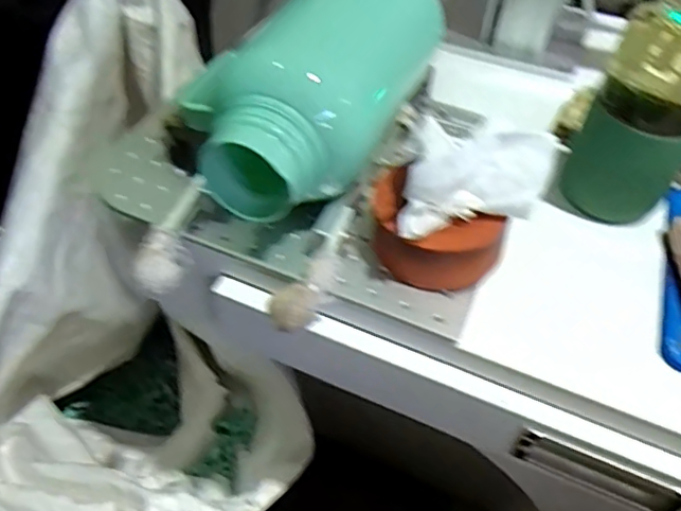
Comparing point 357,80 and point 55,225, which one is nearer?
point 357,80

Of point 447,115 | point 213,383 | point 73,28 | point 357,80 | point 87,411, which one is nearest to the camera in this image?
point 357,80

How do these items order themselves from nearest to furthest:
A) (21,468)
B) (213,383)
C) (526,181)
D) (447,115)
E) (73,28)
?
(526,181) → (447,115) → (21,468) → (73,28) → (213,383)

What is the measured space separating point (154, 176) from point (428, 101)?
27.6 cm

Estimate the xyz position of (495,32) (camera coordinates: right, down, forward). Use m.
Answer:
(0.174, -0.251, 0.689)

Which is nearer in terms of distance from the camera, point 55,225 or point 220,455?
point 55,225

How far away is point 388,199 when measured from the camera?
0.445 metres

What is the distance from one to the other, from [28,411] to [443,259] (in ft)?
2.241

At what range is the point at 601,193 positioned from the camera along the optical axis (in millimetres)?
520

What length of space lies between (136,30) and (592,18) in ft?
1.959

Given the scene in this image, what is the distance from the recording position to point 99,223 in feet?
2.905

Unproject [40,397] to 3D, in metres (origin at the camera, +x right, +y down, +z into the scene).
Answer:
(-0.439, 0.207, 0.887)

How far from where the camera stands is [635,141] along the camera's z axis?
47.8 cm

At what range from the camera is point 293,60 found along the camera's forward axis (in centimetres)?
43.6

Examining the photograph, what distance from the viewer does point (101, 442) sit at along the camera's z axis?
35.56 inches

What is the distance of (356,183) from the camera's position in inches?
18.74

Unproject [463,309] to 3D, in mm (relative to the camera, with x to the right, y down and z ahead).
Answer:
(88, 38, 450)

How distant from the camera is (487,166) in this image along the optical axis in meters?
0.431

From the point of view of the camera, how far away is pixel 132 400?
1.031 meters

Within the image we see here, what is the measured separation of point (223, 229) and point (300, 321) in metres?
0.113

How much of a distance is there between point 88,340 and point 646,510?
706 millimetres

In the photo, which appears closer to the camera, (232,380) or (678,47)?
(678,47)

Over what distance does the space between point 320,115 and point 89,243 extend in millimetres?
518
